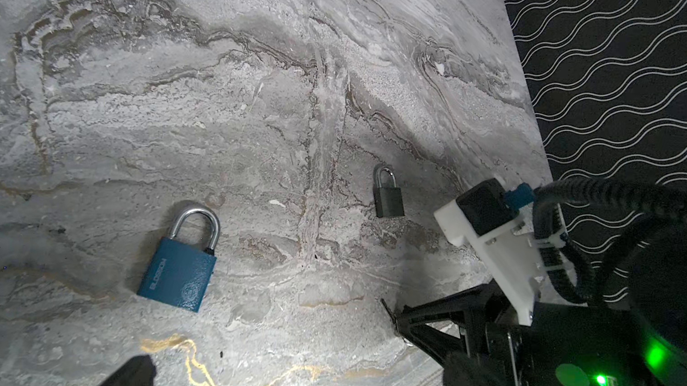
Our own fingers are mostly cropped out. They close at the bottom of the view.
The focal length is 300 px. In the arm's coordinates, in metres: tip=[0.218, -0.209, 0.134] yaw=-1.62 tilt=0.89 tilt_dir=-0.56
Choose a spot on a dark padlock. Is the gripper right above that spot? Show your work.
Dark padlock: pixel (387, 195)
Spot straight below the gripper: (196, 335)
Gap right in the picture ≈ 0.175 m
Gap up in the picture ≈ 0.114 m
Picture right, in the arm's axes = (cos(yaw), sin(yaw)) = (cos(-1.62), sin(-1.62)) = (-0.049, -0.999)
Picture up, in the arm's axes = (-sin(yaw), cos(yaw)) = (0.999, -0.049)
Move = gap right × picture right + gap up × picture up = 0.175 × (-0.049, -0.999) + 0.114 × (0.999, -0.049) = (0.105, -0.180) m
New position = tip + move = (0.218, -0.209) + (0.105, -0.180) = (0.323, -0.389) m
Distance to move = √(0.105² + (-0.180)²) = 0.208 m
Lined up (within 0.02 m)? 0.208 ≥ 0.02, so no
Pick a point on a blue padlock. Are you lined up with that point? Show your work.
Blue padlock: pixel (177, 278)
Spot straight below the gripper: (196, 335)
Gap right in the picture ≈ -0.019 m
Gap up in the picture ≈ 0.032 m
Picture right, in the arm's axes = (cos(yaw), sin(yaw)) = (cos(-1.62), sin(-1.62)) = (-0.049, -0.999)
Picture up, in the arm's axes = (-sin(yaw), cos(yaw)) = (0.999, -0.049)
Move = gap right × picture right + gap up × picture up = -0.019 × (-0.049, -0.999) + 0.032 × (0.999, -0.049) = (0.033, 0.017) m
New position = tip + move = (0.218, -0.209) + (0.033, 0.017) = (0.251, -0.192) m
Distance to move = √(0.033² + 0.017²) = 0.037 m
Lined up (within 0.02 m)? 0.037 ≥ 0.02, so no
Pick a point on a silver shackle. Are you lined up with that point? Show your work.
Silver shackle: pixel (195, 208)
Spot straight below the gripper: (196, 335)
Gap right in the picture ≈ -0.010 m
Gap up in the picture ≈ 0.077 m
Picture right, in the arm's axes = (cos(yaw), sin(yaw)) = (cos(-1.62), sin(-1.62)) = (-0.049, -0.999)
Picture up, in the arm's axes = (-sin(yaw), cos(yaw)) = (0.999, -0.049)
Move = gap right × picture right + gap up × picture up = -0.010 × (-0.049, -0.999) + 0.077 × (0.999, -0.049) = (0.077, 0.006) m
New position = tip + move = (0.218, -0.209) + (0.077, 0.006) = (0.295, -0.203) m
Distance to move = √(0.077² + 0.006²) = 0.077 m
Lined up (within 0.02 m)? 0.077 ≥ 0.02, so no
